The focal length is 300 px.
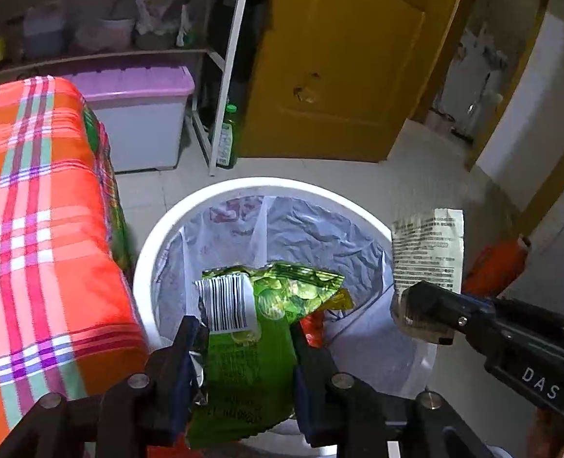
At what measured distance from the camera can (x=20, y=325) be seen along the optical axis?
0.297 feet

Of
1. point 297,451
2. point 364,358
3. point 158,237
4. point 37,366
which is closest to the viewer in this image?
point 37,366

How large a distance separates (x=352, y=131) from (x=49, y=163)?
1.257 m

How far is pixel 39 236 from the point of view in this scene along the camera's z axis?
123 millimetres

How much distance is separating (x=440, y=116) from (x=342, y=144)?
6.318ft

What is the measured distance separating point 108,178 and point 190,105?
1078mm

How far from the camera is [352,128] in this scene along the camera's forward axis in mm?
1250

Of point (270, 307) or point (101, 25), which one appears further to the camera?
point (101, 25)

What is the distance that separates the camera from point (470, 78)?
7.797 ft

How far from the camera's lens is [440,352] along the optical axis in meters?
0.710

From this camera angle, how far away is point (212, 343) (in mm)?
88

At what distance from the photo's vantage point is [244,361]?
87 mm

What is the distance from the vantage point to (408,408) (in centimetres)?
6.8

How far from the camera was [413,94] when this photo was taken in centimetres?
122.5

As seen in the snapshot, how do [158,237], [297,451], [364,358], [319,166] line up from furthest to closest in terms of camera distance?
1. [319,166]
2. [364,358]
3. [158,237]
4. [297,451]

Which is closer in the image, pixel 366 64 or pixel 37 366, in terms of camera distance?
pixel 37 366

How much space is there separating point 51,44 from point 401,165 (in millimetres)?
1745

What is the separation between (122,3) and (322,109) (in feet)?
2.946

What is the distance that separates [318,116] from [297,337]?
1.155m

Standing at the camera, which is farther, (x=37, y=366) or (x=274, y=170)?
(x=274, y=170)

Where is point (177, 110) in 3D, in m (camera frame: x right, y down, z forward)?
(-0.306, -0.365, 0.813)

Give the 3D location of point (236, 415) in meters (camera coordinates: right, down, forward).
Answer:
(-0.014, 0.063, 0.085)

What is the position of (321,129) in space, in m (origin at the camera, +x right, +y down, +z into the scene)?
(0.169, -0.413, 1.187)
